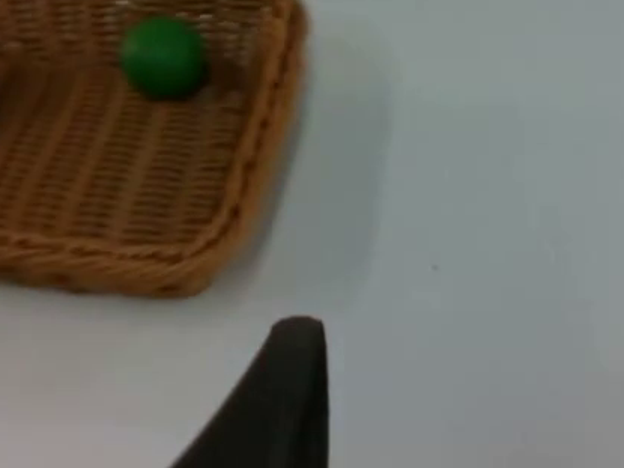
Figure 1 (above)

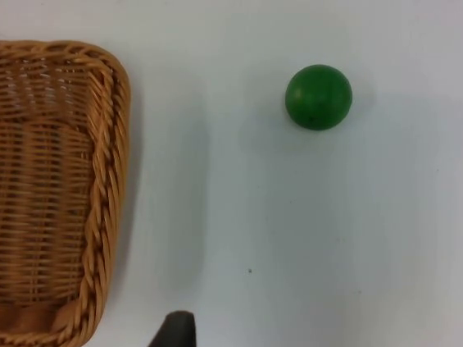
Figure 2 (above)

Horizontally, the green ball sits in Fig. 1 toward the left.
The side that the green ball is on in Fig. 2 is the right.
